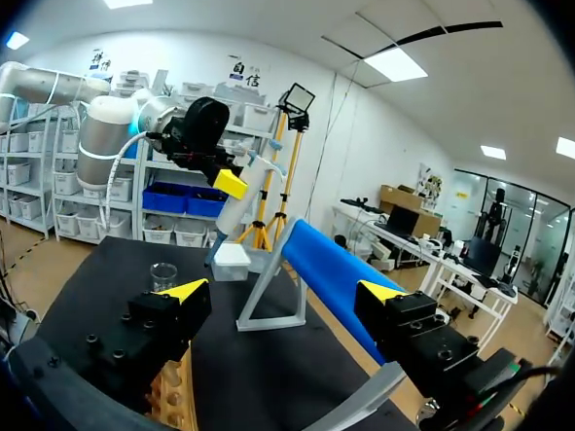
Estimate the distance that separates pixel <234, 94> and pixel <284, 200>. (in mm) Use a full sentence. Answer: The 3D distance between pixel <234, 94> and pixel <284, 200> comes to 1344 millimetres.
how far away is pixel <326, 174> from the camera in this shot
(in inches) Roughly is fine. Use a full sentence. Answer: Looking through the camera, pixel <326, 174> is about 108 inches away.
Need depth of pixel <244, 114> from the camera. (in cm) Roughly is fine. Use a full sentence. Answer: The camera sees pixel <244, 114> at a depth of 165 centimetres.
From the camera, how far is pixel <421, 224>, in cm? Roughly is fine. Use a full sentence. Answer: In this image, the depth of pixel <421, 224> is roughly 265 centimetres.
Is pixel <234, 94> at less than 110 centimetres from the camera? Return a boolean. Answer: False
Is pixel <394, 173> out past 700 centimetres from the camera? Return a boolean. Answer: False
